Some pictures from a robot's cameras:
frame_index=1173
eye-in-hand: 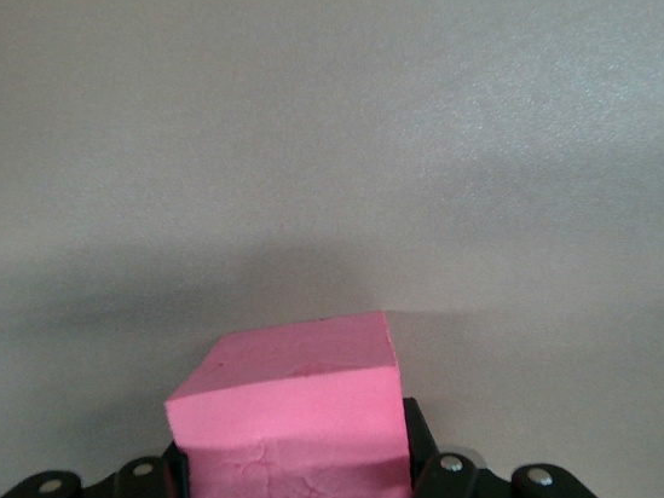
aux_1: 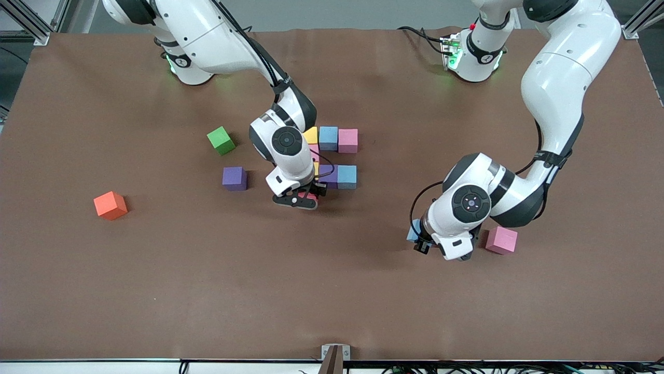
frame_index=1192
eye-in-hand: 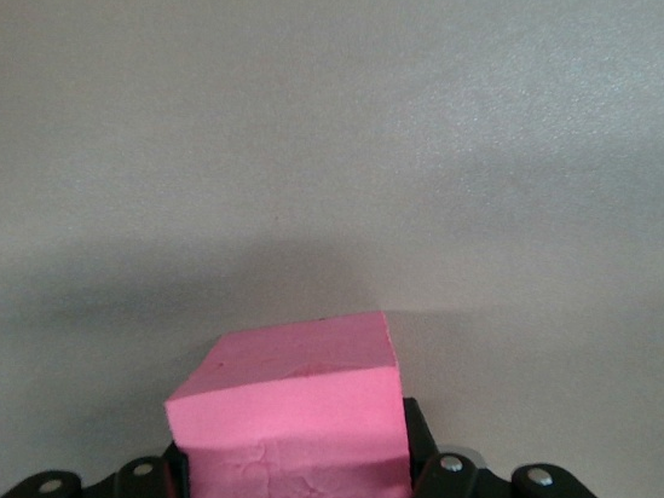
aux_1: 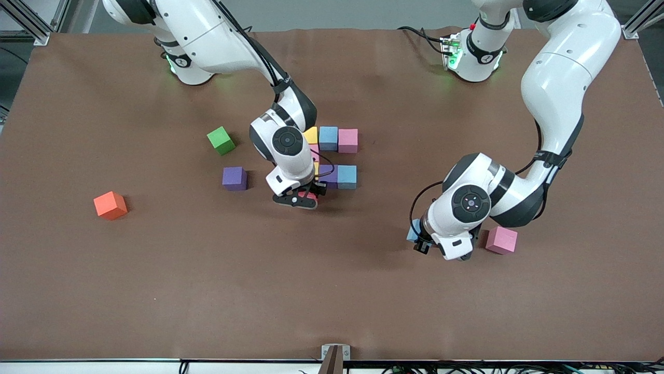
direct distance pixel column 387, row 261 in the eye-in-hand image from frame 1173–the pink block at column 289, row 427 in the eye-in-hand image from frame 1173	7.3 centimeters
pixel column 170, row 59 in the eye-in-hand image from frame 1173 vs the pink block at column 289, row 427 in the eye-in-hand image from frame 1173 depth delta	5.2 centimeters
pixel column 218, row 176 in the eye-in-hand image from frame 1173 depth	16.8 centimeters
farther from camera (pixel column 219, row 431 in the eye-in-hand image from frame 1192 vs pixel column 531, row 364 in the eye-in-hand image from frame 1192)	pixel column 531, row 364 in the eye-in-hand image from frame 1192
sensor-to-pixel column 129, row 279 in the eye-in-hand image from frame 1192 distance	17.3 centimeters
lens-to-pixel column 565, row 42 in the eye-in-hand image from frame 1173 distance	15.6 centimeters
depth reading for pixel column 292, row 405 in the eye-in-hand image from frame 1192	11.2 centimeters
